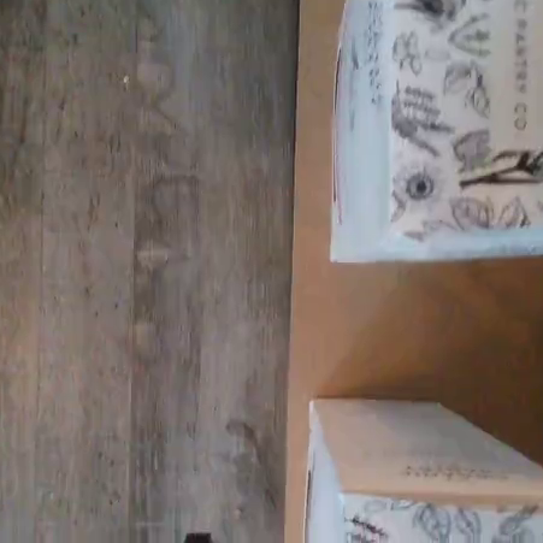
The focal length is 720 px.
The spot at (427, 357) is 0.073 m above the floor.
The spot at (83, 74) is 0.000 m above the floor.
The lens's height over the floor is 0.440 m.
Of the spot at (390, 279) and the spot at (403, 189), the spot at (390, 279) is lower.
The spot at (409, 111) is 0.254 m above the floor.
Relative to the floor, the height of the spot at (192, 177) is 0.000 m.
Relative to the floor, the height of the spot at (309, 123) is 0.071 m.
